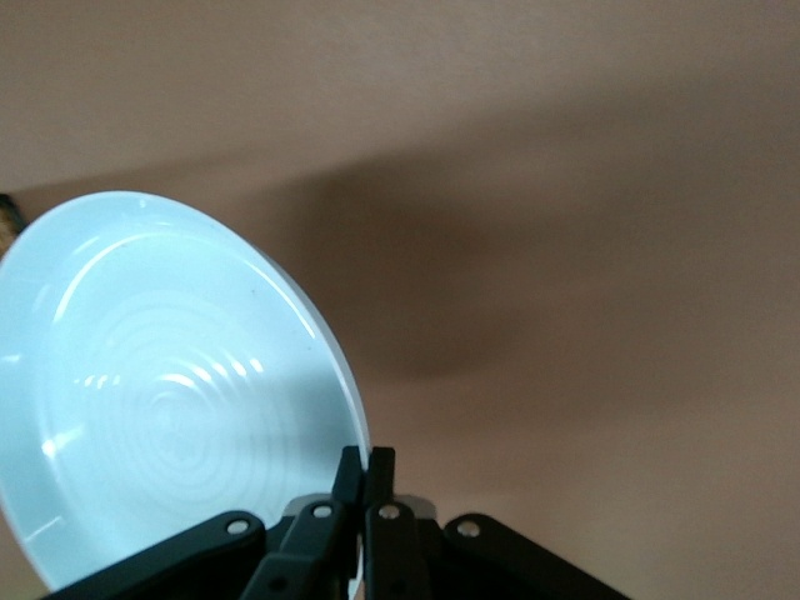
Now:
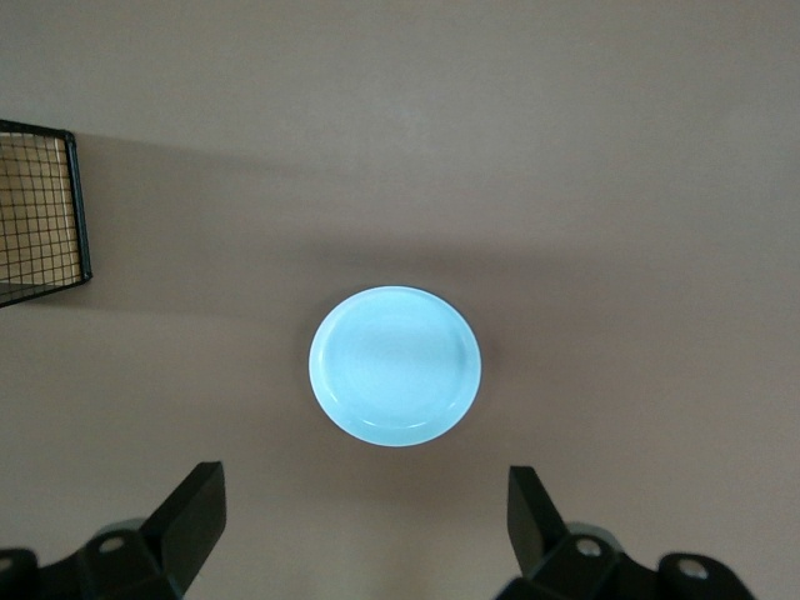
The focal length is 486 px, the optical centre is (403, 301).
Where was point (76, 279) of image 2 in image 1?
hidden
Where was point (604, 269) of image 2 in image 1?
[697, 151]
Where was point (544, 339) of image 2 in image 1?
[631, 270]
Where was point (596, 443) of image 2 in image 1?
[736, 380]
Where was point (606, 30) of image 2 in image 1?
out of view
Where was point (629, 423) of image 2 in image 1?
[780, 346]
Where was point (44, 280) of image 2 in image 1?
hidden
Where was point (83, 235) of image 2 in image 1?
hidden
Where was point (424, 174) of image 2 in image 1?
[405, 104]
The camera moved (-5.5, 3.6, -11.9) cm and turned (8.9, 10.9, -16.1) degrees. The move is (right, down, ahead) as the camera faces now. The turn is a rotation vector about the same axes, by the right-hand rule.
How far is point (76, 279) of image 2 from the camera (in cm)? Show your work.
In image 1: hidden, so can't triangulate
Estimated depth ≈ 51.8 cm
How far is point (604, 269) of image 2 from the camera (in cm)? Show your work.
In image 1: (697, 151)
Lens distortion: small
With the camera's turn undone = (697, 151) rotated by (-8.9, -10.9, 16.1) degrees = (595, 304)
Shift in y = 304 − 269 = 35 px
Pixels from centre = 304 − 301 = 3 px
Depth = (focal length × move down − pixels from centre × move ahead) ÷ shift = (486 × 3.6 − 3 × (-11.9)) ÷ 35 = (1749.6 − (-35.7)) ÷ 35 = 1785.3 ÷ 35 = 51.0 cm
